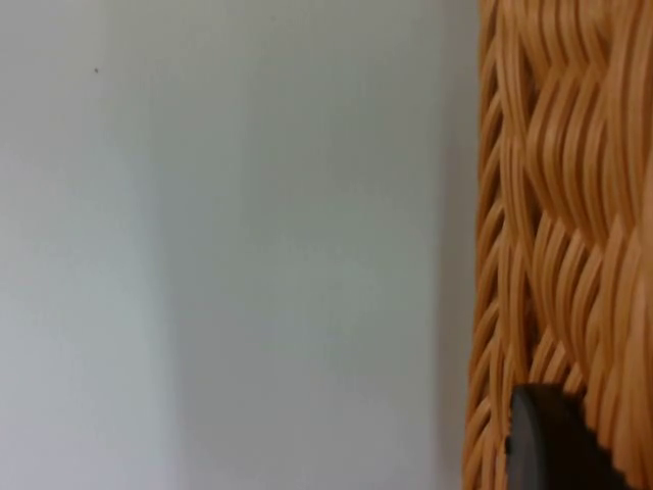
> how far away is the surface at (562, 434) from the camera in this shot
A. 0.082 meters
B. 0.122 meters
B
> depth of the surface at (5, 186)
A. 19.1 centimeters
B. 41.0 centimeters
A
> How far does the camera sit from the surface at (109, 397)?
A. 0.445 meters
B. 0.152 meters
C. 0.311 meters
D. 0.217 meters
D
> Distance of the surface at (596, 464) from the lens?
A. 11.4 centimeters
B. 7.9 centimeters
A
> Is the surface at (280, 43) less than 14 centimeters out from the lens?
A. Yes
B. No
B
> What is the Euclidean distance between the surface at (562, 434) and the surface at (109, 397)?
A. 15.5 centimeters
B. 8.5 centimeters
A
